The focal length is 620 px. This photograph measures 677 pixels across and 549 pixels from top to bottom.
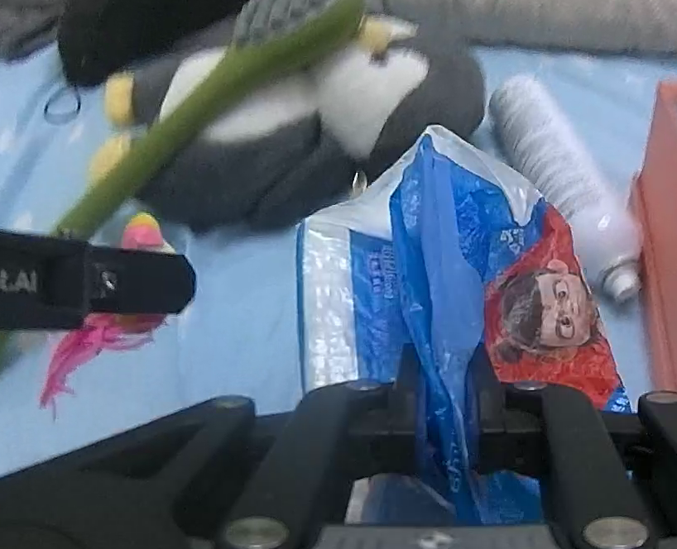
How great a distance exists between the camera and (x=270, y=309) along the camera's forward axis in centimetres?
41.7

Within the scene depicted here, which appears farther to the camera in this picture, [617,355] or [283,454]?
[617,355]

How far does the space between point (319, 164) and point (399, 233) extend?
304mm

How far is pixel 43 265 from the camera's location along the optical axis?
115 millimetres

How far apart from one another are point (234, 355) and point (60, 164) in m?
0.321

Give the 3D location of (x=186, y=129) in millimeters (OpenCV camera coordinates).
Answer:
(-112, -102, 427)

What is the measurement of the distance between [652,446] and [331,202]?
412 mm

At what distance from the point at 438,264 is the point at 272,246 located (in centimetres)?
32.1

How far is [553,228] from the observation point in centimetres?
15.6

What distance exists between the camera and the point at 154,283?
0.558 feet

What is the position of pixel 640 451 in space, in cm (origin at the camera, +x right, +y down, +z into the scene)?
(4.4, 2.7, 8.1)

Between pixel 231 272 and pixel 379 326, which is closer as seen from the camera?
pixel 379 326

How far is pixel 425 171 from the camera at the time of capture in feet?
0.551

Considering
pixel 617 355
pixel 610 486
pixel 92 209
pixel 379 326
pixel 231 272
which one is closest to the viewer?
pixel 610 486

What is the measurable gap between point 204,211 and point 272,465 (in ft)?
1.275

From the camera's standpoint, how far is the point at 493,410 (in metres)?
0.098

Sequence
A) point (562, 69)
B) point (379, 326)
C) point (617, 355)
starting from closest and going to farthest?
point (379, 326)
point (617, 355)
point (562, 69)

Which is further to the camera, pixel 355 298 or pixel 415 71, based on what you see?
pixel 415 71

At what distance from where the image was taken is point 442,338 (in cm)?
13.4

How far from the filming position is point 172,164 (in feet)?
1.407

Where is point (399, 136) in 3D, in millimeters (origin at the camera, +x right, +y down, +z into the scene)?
(44, -103, 449)

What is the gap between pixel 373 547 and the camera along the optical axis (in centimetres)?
5.9

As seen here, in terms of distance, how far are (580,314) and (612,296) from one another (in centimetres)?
27.9
